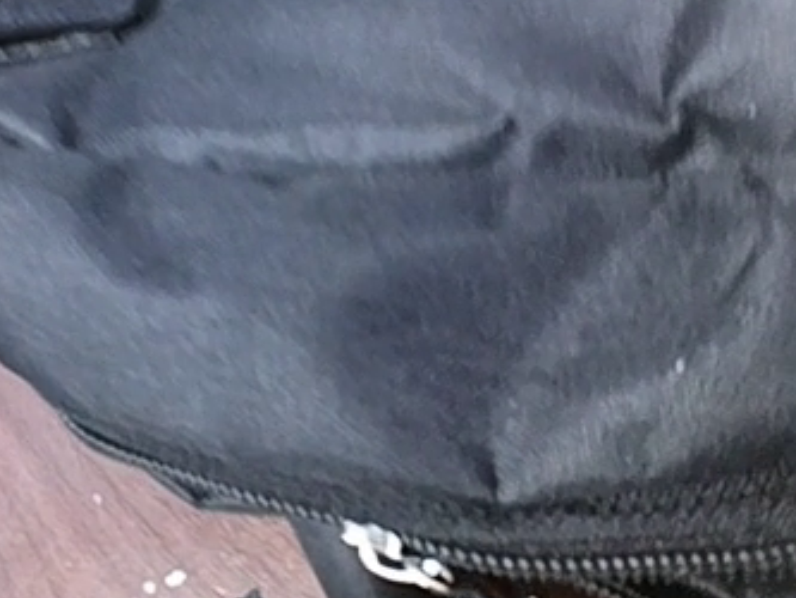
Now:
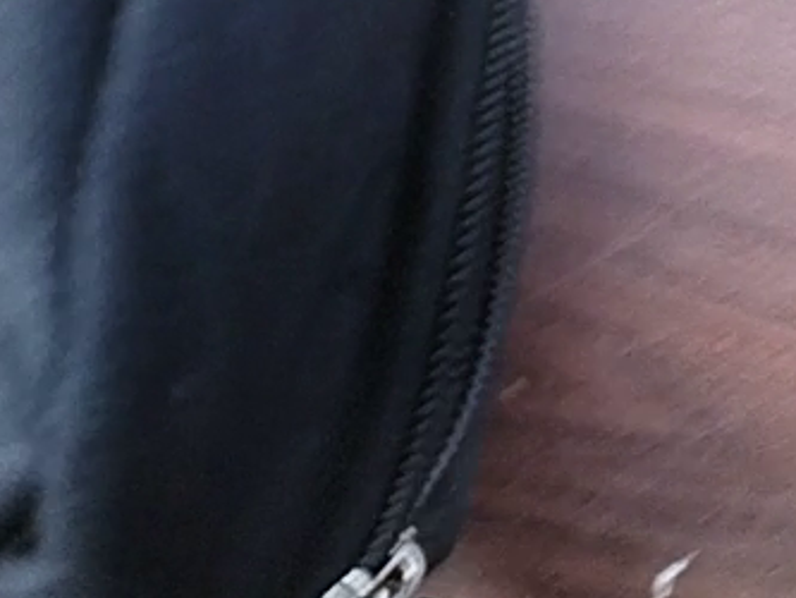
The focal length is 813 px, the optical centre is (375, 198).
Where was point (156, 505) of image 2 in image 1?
out of view
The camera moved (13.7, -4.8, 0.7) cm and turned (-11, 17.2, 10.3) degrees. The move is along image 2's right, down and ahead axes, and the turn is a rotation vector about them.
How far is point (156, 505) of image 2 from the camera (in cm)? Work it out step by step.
In image 1: out of view, so can't triangulate
Depth ~ 11.6 cm
